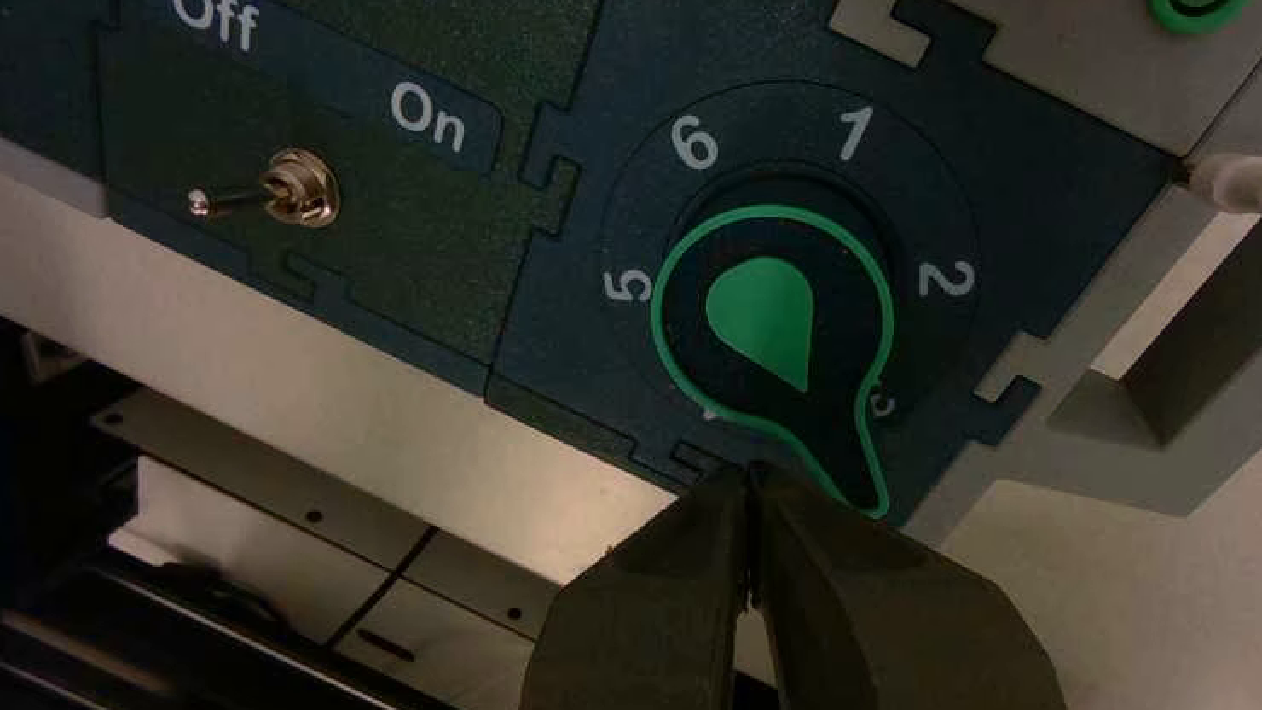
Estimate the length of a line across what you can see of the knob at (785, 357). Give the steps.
Real size: about 3.9 cm
Edges: (657, 352), (885, 361)
Size in the image = sqrt((885 - 657)^2 + (361 - 352)^2) = 228 px
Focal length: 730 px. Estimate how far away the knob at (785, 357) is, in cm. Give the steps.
Distance = focal length * real size / size in the image = 730 * 3.9 / 228 = 12.5 cm
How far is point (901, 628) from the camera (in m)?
0.073
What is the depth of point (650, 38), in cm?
12.5
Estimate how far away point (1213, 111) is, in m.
0.113
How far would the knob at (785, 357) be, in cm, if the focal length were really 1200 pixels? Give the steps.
Distance = focal length * real size / size in the image = 1200 * 3.9 / 228 = 20.5 cm
